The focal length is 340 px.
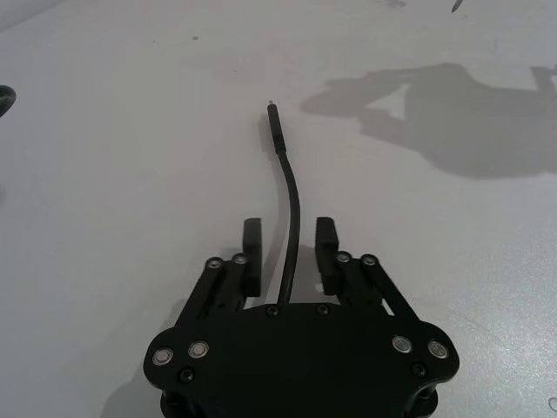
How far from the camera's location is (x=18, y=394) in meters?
0.162

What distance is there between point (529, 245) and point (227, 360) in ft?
0.550

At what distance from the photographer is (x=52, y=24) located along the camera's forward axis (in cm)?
34.5

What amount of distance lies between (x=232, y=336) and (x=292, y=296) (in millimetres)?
73

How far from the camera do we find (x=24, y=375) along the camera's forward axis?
16.7 cm

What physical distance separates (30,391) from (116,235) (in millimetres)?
85

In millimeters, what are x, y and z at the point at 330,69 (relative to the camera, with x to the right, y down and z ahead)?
(40, -108, 262)

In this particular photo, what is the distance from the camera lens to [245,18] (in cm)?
31.3

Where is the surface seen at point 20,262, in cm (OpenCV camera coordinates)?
(-15.1, 3.1, 19.9)

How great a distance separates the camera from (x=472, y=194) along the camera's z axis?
0.640ft

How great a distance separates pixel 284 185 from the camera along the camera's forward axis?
0.689 ft

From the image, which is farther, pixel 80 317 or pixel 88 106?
pixel 88 106

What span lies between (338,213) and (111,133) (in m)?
0.176

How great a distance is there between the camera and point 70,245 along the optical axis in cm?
20.2

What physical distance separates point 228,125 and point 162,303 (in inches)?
4.99

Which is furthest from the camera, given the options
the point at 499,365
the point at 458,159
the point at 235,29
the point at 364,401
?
the point at 235,29

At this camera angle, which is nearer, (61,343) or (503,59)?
(61,343)

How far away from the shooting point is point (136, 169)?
22.9 centimetres

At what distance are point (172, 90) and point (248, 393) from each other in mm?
241

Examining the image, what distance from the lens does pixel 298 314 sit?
116 mm

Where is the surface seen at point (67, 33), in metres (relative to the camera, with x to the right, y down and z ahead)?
(-0.207, -0.174, 0.334)

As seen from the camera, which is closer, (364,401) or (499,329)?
(364,401)

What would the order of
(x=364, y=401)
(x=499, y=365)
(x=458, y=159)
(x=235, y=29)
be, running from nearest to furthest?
(x=364, y=401)
(x=499, y=365)
(x=458, y=159)
(x=235, y=29)
